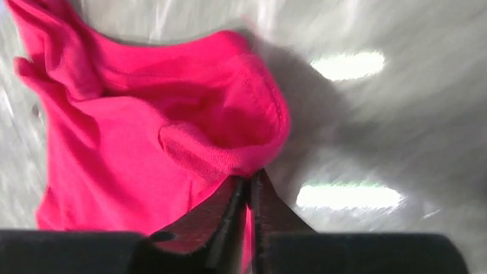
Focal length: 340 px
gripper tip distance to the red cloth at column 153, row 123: 7.9 cm.
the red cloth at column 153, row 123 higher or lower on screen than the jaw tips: Higher.
